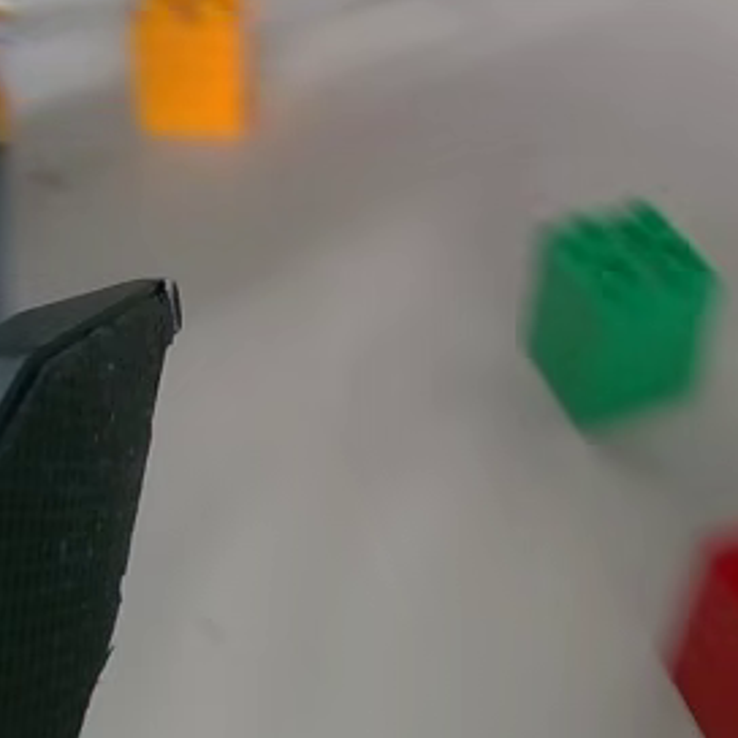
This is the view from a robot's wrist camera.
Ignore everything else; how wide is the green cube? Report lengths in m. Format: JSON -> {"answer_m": 0.047}
